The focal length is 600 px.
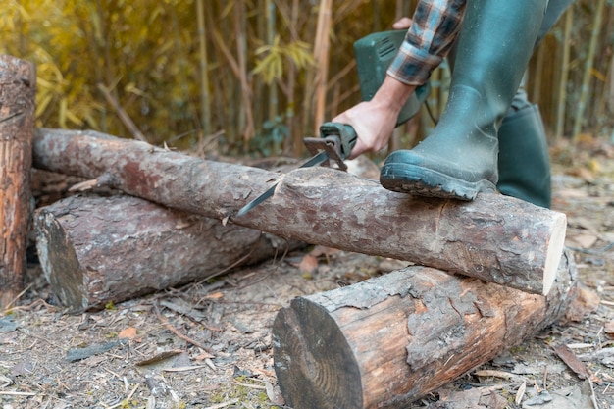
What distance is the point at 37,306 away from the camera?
1761mm

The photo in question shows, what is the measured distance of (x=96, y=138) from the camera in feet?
6.59

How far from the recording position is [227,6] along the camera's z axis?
9.87 ft

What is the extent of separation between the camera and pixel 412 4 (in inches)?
127

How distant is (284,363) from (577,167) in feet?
9.95

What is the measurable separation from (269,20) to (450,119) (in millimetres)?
1686

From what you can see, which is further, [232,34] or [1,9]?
[232,34]

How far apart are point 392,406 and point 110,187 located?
4.12ft

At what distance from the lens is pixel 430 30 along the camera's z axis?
1602 mm

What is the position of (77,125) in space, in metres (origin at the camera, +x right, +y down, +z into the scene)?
(-1.33, -0.46, 3.48)

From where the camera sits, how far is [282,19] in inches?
123

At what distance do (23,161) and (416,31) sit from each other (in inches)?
48.9

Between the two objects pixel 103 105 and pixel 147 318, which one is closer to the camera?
pixel 147 318

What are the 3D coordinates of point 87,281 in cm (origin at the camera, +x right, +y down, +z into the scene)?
(-59, 21, 161)

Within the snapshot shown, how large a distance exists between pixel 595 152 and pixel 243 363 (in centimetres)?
353

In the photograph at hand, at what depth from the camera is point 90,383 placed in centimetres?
133

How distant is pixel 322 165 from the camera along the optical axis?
159 centimetres

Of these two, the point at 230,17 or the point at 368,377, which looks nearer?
the point at 368,377

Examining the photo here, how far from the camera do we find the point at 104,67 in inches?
128

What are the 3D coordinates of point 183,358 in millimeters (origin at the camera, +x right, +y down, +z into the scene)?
(-290, 363, 1412)

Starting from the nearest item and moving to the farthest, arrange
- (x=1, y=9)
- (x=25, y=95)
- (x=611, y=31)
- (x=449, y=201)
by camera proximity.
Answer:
(x=449, y=201) → (x=25, y=95) → (x=1, y=9) → (x=611, y=31)

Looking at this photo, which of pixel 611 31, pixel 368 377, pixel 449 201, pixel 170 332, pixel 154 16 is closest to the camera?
pixel 368 377

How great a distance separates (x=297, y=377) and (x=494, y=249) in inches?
17.3
